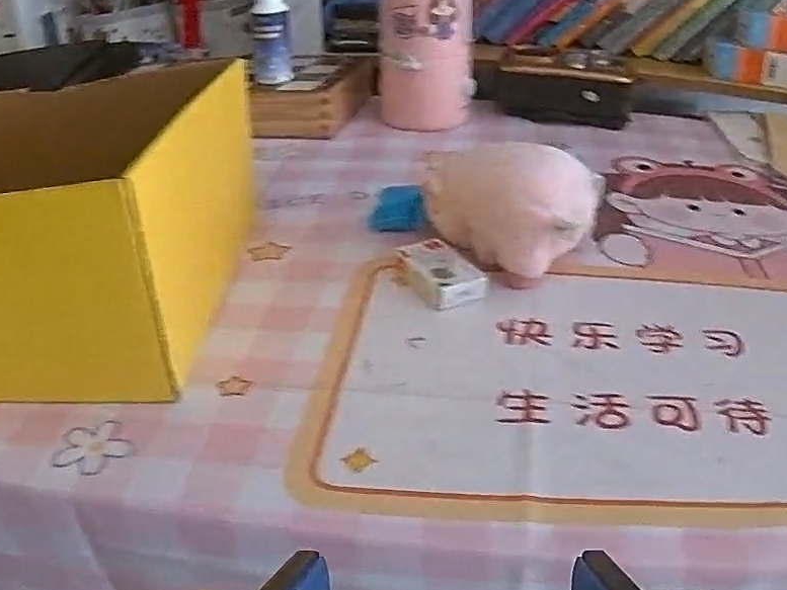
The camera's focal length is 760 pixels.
(1) Which arrow key, right or left, moves a cursor on this image from the blue block @ x=395, y=208 toward the pig @ x=515, y=206?
Solution: right
(2) Suppose two grippers wait at opposite side edges of the image. Which one, left or right, has the longer reach to the pig @ x=515, y=206?
Solution: left
(3) Which side of the frame should the arm head for if it wants to touch the yellow box @ x=18, y=282: left or right?
Solution: left
